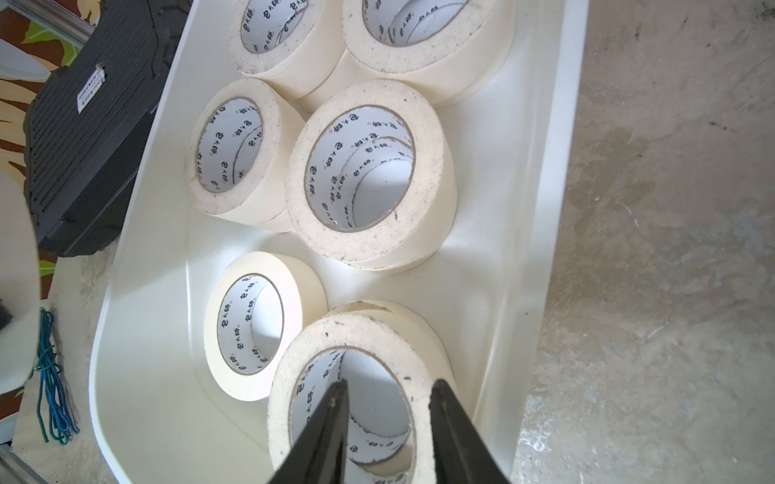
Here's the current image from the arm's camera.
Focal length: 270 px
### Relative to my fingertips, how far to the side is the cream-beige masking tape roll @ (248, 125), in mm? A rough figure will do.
left by 138

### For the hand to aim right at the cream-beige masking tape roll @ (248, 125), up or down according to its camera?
up

